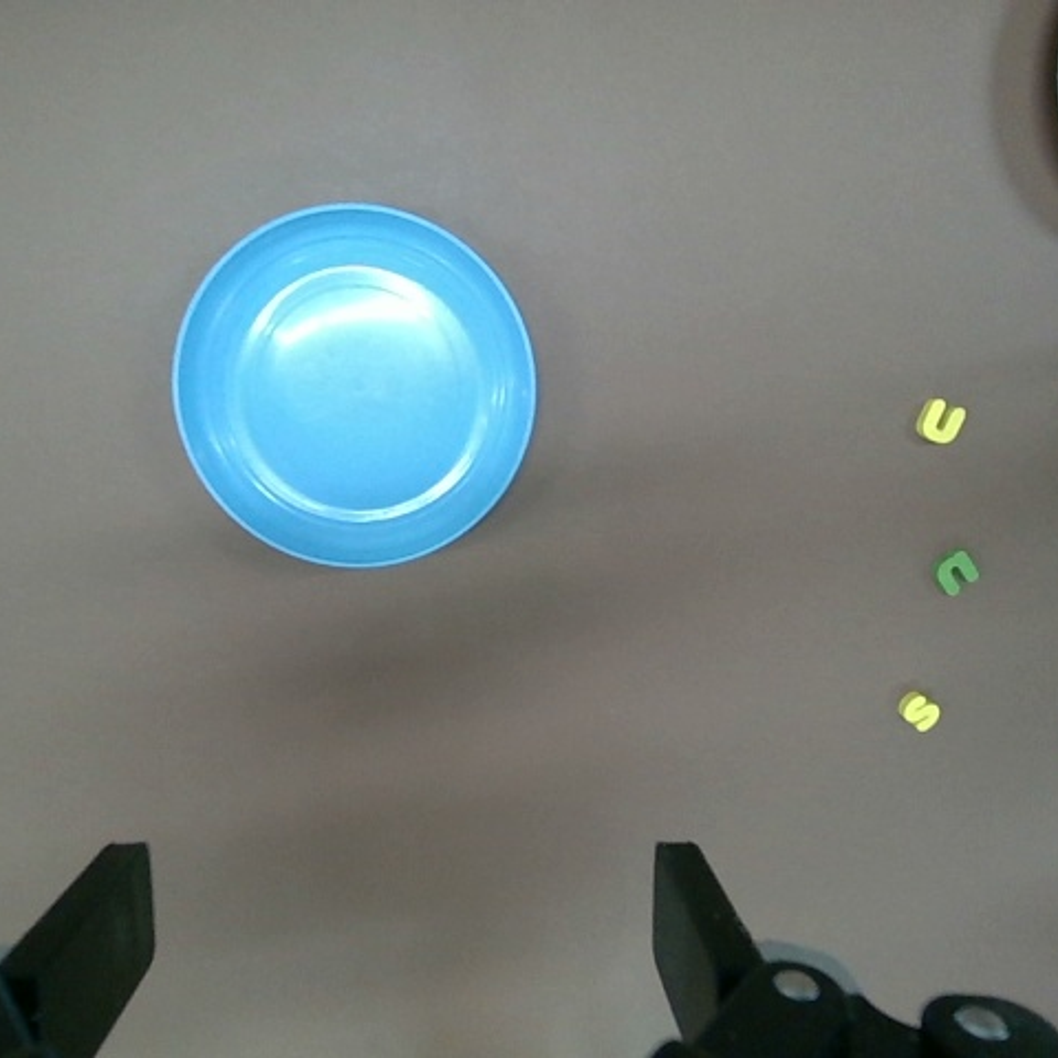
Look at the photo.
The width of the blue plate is 0.196 meters.
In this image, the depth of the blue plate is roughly 0.482 meters.
